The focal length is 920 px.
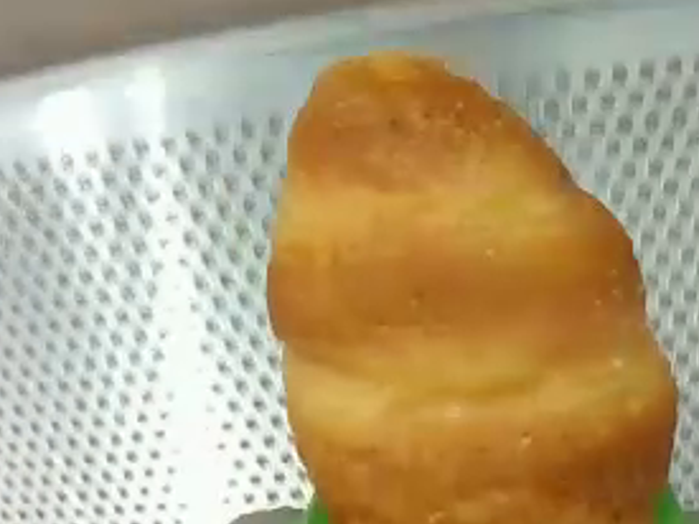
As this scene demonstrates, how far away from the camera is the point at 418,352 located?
0.096m

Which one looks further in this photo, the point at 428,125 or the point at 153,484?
the point at 153,484

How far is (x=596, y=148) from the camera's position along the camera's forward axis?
0.252 m

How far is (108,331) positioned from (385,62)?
0.665 feet

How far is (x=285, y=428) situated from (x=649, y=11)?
0.555ft

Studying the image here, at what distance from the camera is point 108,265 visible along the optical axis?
278 millimetres

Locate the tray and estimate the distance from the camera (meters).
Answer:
(8,329), 0.290 meters

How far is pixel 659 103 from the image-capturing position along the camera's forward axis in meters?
0.245

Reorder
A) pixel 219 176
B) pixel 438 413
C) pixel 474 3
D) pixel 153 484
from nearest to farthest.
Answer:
pixel 438 413
pixel 474 3
pixel 219 176
pixel 153 484

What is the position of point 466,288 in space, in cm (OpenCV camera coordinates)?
(1.2, 0.3, 9.6)

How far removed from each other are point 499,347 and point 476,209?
15mm

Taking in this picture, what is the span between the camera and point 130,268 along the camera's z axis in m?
0.279

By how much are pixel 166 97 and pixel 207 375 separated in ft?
0.287

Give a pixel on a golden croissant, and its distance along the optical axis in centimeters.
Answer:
(468, 359), 9.6 centimeters

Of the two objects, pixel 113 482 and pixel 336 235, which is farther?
pixel 113 482

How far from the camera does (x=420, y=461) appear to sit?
0.314 ft

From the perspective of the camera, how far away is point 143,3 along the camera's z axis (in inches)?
9.85

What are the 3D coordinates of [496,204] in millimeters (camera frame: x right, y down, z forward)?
(16, -6, 98)

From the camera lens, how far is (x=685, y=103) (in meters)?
0.244
